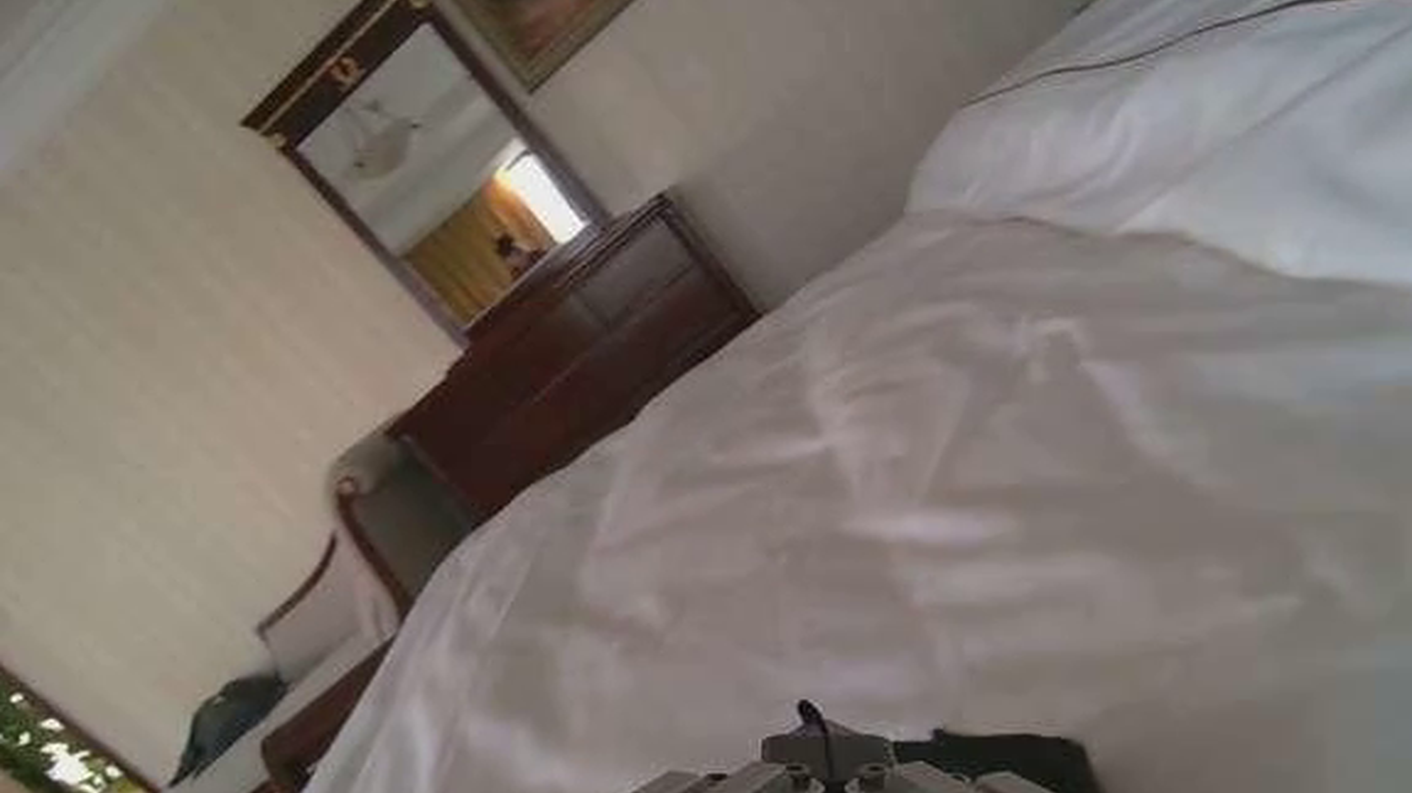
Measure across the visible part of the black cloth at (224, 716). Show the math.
Actual size ~ 45.4 cm
Opposite edges: (179, 756), (274, 675)
Size in pixels = sqrt((274 - 179)**2 + (756 - 675)**2) = 125 px
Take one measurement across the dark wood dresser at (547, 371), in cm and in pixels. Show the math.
Actual size ~ 113.3 cm
Opposite edges: (429, 466), (703, 247)
Size in pixels = sqrt((703 - 429)**2 + (466 - 247)**2) = 351 px
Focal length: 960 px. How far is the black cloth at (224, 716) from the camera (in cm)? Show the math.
Depth = focal length * actual size / size in pixels = 960 * 45.4 / 125 = 348.7 cm
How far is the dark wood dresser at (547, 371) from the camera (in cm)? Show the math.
Depth = focal length * actual size / size in pixels = 960 * 113.3 / 351 = 309.9 cm
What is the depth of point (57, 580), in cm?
367.3
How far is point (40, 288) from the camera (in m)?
3.300
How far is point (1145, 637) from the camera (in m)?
0.354
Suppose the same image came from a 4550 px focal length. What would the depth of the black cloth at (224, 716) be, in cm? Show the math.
Depth = focal length * actual size / size in pixels = 4550 * 45.4 / 125 = 1652.6 cm
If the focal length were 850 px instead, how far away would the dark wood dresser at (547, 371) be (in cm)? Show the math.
Depth = focal length * actual size / size in pixels = 850 * 113.3 / 351 = 274.4 cm
